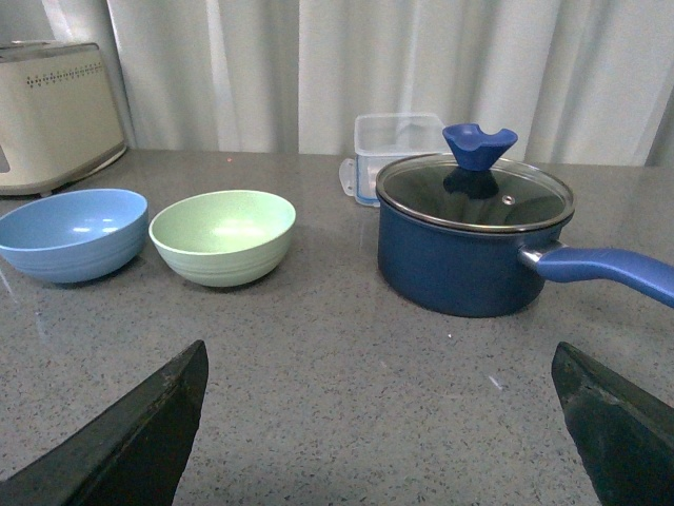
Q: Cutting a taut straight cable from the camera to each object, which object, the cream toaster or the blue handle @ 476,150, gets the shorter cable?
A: the blue handle
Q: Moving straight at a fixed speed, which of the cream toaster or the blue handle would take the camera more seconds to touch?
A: the cream toaster
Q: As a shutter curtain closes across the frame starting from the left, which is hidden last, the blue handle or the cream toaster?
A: the blue handle
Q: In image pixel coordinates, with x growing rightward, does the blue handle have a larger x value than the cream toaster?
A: yes
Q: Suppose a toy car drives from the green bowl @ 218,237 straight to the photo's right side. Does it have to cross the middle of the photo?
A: yes
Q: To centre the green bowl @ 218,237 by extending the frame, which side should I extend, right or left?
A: left
